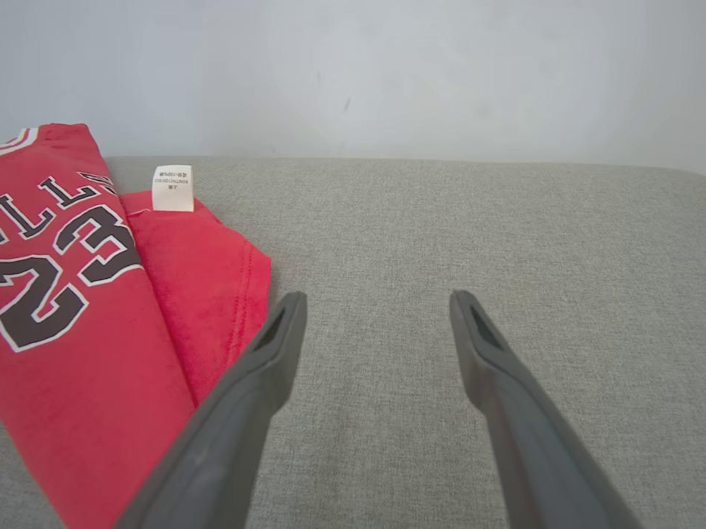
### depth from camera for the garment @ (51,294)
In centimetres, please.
Maybe 21.4 centimetres.

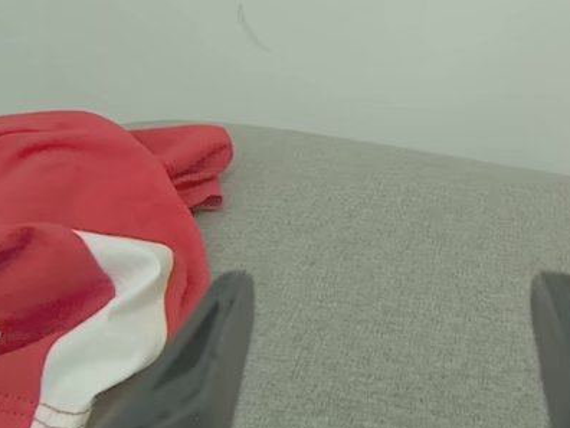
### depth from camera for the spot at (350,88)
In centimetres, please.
Maybe 58.6 centimetres.

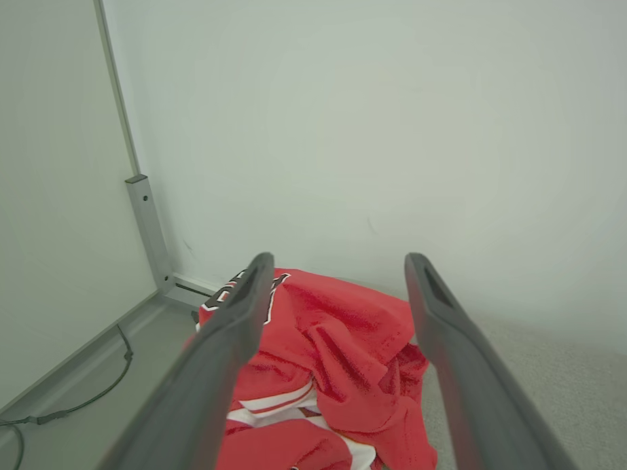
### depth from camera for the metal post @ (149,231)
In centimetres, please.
Maybe 72.2 centimetres.

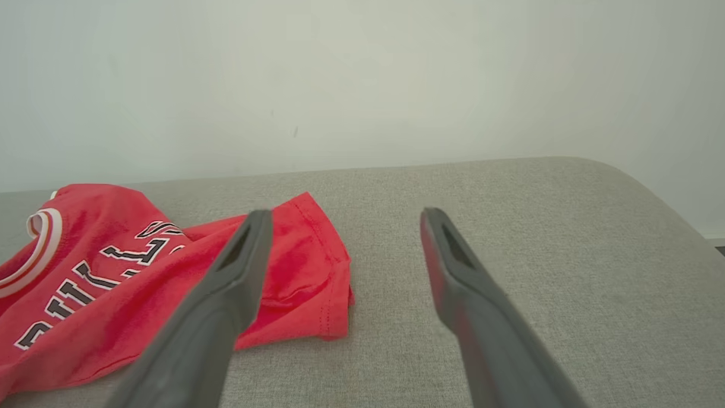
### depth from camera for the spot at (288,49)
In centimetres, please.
Maybe 52.3 centimetres.

